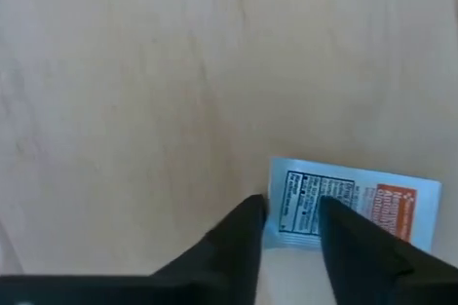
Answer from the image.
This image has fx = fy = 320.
how should the end effector move to reach the small white packet, relative to itself
Should be 3.2 centimetres right, 0.8 centimetres up and 0.4 centimetres back.
